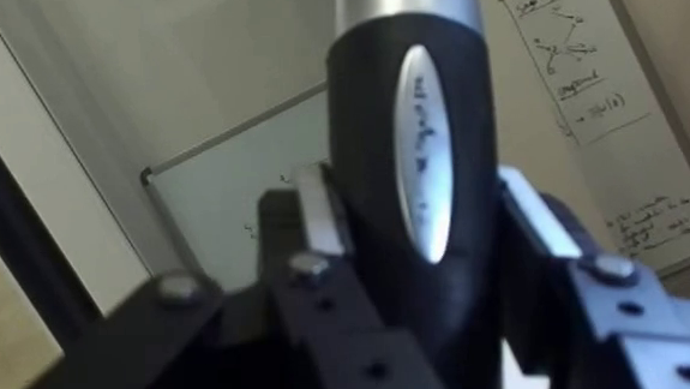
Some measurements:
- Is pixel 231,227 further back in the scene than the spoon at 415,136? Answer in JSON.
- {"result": true}
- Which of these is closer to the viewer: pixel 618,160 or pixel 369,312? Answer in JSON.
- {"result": "pixel 369,312"}
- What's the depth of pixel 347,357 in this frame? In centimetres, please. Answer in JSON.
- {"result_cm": 10.3}
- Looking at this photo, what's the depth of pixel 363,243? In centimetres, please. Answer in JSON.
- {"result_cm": 14.7}
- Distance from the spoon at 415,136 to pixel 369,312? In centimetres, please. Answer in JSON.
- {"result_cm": 3.7}
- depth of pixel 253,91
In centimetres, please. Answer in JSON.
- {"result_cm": 166.2}
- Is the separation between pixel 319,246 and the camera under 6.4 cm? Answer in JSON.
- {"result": false}
